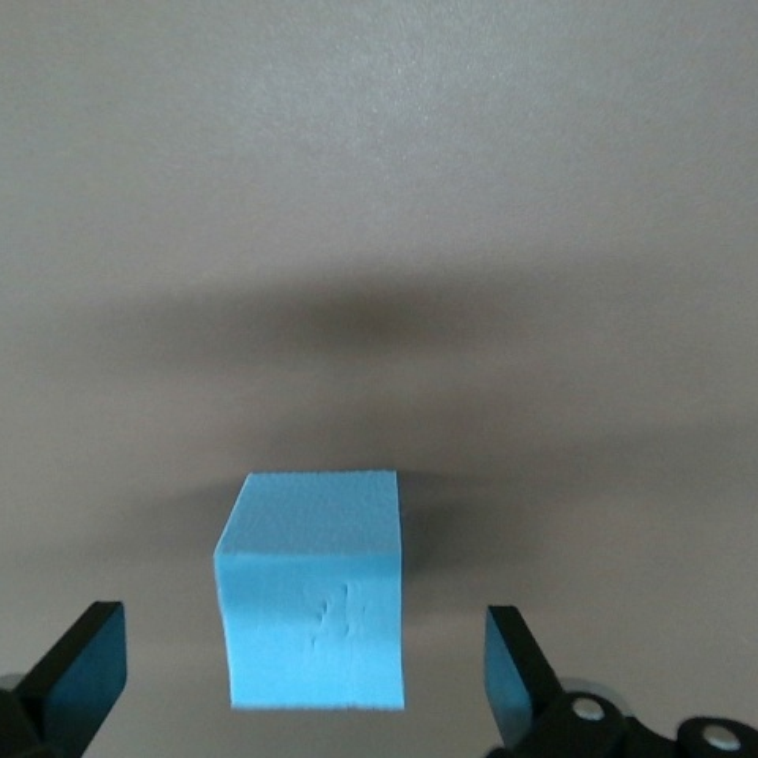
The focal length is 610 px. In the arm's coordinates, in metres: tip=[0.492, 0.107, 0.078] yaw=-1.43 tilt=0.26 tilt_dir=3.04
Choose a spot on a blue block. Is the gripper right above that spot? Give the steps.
Blue block: at (307, 553)
Going straight down, the gripper lands at: (320, 544)
Offset right in the image ≈ -0.004 m
Offset up in the image ≈ 0.000 m
Image right, in the arm's axes = (cos(yaw), sin(yaw)) = (cos(-1.43), sin(-1.43)) = (0.140, -0.990)
Image up, in the arm's axes = (-sin(yaw), cos(yaw)) = (0.990, 0.140)
Move = offset right × image right + offset up × image up = -0.004 × (0.140, -0.990) + 0.000 × (0.990, 0.140) = (-0.001, 0.004) m
Goal = tip + move = (0.492, 0.107) + (-0.001, 0.004) = (0.491, 0.111) m
Distance to move = √((-0.001)² + 0.004²) = 0.004 m
Lined up (within 0.02 m)? 0.004 < 0.02, so yes
